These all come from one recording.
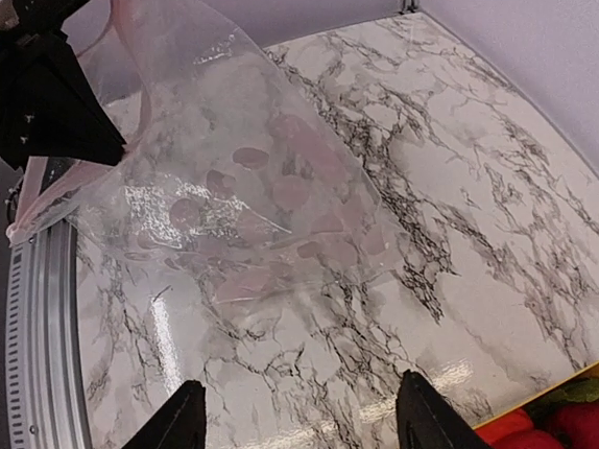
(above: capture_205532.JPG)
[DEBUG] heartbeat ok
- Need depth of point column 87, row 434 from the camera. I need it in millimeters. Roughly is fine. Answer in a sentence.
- The photo places point column 87, row 434 at a depth of 294 mm.
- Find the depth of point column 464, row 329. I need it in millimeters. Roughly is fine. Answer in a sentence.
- The distance from the camera to point column 464, row 329 is 317 mm.
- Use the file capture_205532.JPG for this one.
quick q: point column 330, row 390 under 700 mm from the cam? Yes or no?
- yes
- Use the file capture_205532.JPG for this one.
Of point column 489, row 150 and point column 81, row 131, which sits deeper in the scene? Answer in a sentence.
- Between point column 489, row 150 and point column 81, row 131, the greater distance from the camera belongs to point column 489, row 150.
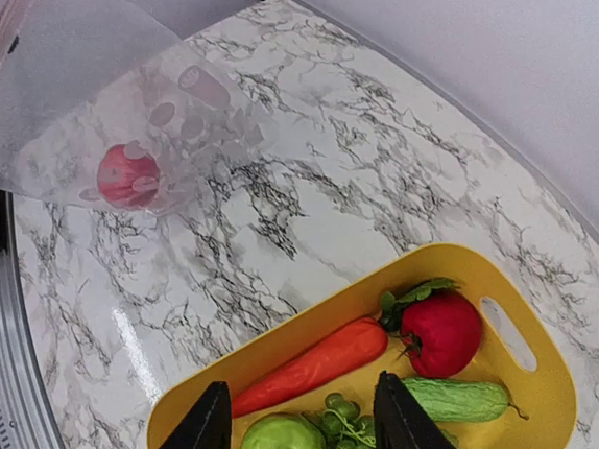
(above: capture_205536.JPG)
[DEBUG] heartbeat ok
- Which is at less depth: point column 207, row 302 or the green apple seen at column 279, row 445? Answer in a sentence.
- Of point column 207, row 302 and the green apple seen at column 279, row 445, the camera is closer to the green apple seen at column 279, row 445.
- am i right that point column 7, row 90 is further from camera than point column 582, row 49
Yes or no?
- no
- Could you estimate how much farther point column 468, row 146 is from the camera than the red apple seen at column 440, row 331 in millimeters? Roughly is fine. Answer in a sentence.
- Seen from the camera, point column 468, row 146 lies further off than the red apple seen at column 440, row 331 by about 168 mm.
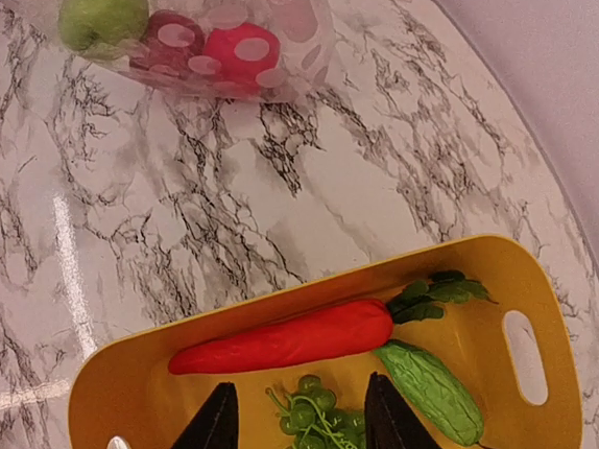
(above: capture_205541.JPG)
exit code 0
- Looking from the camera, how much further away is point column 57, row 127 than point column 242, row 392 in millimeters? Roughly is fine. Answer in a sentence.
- From the camera, point column 57, row 127 is more distant than point column 242, row 392 by 57 mm.
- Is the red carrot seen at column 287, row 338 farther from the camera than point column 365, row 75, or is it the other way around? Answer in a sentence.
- Given the red carrot seen at column 287, row 338 and point column 365, row 75, the farther one from the lens is point column 365, row 75.
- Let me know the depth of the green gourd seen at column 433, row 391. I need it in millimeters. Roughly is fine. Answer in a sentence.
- As far as I can tell, the green gourd seen at column 433, row 391 is 245 mm from the camera.
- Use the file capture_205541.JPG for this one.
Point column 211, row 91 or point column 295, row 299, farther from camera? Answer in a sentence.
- Of point column 211, row 91 and point column 295, row 299, the one farther from the camera is point column 211, row 91.
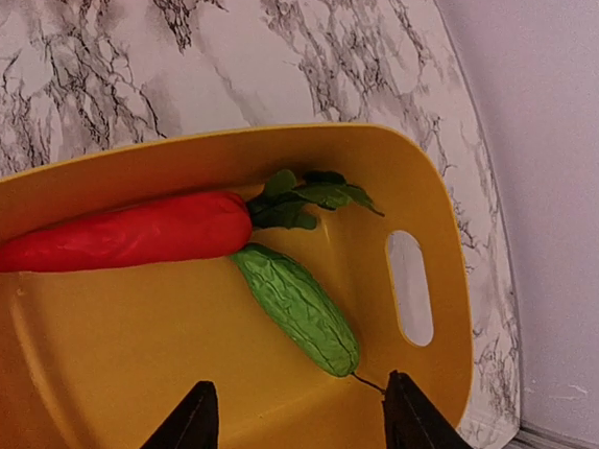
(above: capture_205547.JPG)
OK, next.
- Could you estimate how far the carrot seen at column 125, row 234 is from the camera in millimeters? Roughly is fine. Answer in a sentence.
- The camera depth at the carrot seen at column 125, row 234 is 194 mm.
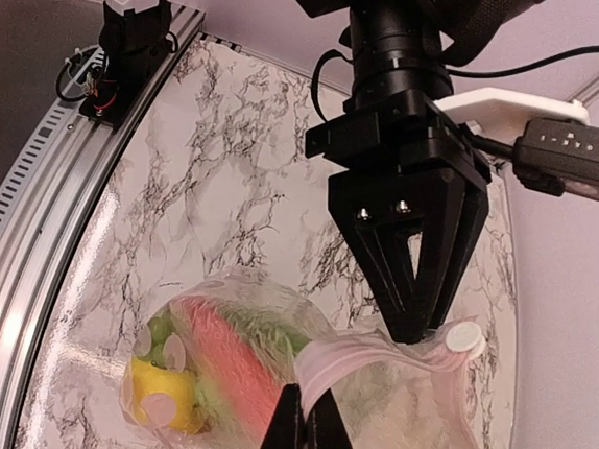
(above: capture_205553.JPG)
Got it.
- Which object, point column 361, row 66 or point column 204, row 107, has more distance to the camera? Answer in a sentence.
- Ranking point column 361, row 66 and point column 204, row 107 by depth, the farther comes out as point column 204, row 107.
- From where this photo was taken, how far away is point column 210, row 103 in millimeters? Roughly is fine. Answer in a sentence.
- The camera is separated from point column 210, row 103 by 511 mm.
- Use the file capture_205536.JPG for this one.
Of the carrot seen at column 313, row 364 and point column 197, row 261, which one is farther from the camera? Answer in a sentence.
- Between point column 197, row 261 and the carrot seen at column 313, row 364, the object deeper in the scene is point column 197, row 261.
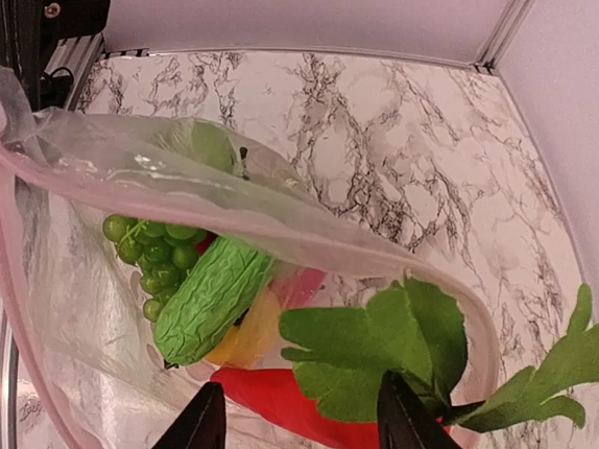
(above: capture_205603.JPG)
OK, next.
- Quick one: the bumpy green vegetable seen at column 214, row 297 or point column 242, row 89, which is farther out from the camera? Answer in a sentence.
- Of point column 242, row 89 and the bumpy green vegetable seen at column 214, row 297, the camera is farther from point column 242, row 89.
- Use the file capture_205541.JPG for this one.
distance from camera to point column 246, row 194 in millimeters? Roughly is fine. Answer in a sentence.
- Point column 246, row 194 is at a depth of 323 mm.
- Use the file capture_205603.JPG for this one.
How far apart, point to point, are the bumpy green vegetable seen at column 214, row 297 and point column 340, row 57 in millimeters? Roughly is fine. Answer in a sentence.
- Taking depth into account, the bumpy green vegetable seen at column 214, row 297 and point column 340, row 57 are 453 mm apart.
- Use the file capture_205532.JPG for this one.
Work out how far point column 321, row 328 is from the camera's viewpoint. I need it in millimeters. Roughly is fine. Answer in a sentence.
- The camera depth at point column 321, row 328 is 338 mm.
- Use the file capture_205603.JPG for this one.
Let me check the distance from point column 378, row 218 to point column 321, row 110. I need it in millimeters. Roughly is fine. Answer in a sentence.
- A string stretched from point column 378, row 218 to point column 321, row 110 would measure 169 mm.
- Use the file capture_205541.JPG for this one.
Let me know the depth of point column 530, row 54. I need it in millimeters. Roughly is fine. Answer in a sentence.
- Point column 530, row 54 is at a depth of 364 mm.
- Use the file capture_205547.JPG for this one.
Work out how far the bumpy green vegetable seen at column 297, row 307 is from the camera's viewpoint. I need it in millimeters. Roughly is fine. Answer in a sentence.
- The range from the camera to the bumpy green vegetable seen at column 297, row 307 is 231 mm.
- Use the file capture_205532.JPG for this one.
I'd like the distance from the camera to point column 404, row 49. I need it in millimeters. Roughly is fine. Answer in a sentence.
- The camera sees point column 404, row 49 at a depth of 562 mm.
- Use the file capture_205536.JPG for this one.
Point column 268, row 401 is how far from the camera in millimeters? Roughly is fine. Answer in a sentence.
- Point column 268, row 401 appears at a camera distance of 313 mm.
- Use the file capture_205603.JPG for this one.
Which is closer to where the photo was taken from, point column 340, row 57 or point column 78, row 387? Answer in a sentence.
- From the camera's viewpoint, the closer of point column 340, row 57 and point column 78, row 387 is point column 78, row 387.
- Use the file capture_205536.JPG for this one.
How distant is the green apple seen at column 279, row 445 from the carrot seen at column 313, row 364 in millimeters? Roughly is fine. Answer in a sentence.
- In the real scene, the carrot seen at column 313, row 364 and the green apple seen at column 279, row 445 are separated by 82 mm, point to point.
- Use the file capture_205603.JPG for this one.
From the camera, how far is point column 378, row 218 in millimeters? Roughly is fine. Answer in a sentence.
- Point column 378, row 218 sits 399 mm from the camera.
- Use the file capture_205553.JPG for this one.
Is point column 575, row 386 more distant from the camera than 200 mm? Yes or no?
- yes
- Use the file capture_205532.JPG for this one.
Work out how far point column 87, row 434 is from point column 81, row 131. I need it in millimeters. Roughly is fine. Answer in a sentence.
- Point column 87, row 434 and point column 81, row 131 sit about 323 mm from each other.
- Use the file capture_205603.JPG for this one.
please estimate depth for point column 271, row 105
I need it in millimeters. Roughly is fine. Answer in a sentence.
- Point column 271, row 105 lies at roughly 456 mm from the camera.
